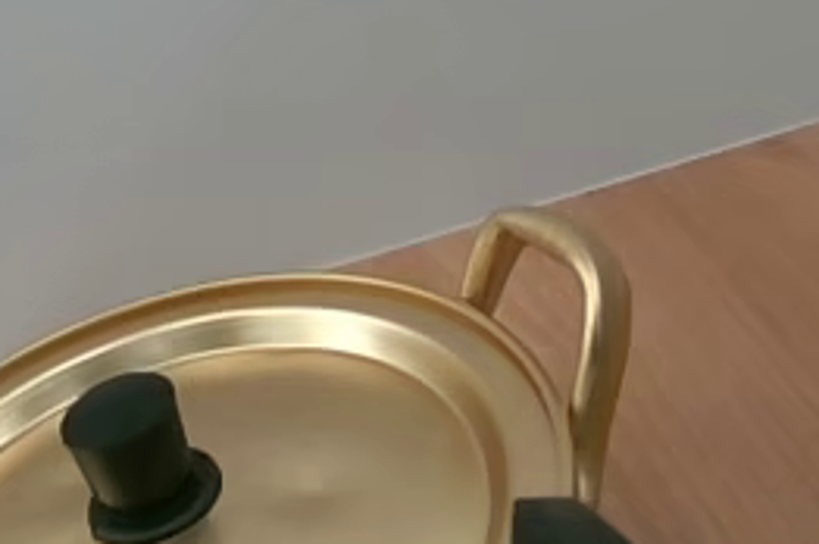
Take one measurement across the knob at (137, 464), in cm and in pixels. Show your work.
True span: about 3.2 cm
Edge pixels: (97, 384), (173, 535)
Span in the image = sqrt((173 - 97)^2 + (535 - 384)^2) = 169 px
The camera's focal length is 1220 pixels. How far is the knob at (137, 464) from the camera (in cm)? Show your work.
Depth = focal length * true span / span in the image = 1220 * 3.2 / 169 = 23.1 cm
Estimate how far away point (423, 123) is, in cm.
43.0
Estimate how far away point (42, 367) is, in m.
0.307
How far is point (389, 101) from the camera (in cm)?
42.4
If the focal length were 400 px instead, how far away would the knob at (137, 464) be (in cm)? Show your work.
Depth = focal length * true span / span in the image = 400 * 3.2 / 169 = 7.6 cm
